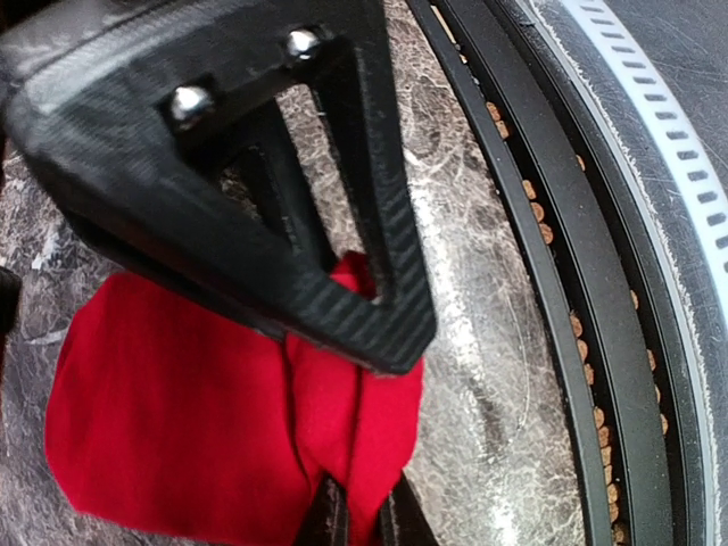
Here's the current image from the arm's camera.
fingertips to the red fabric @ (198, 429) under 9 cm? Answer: yep
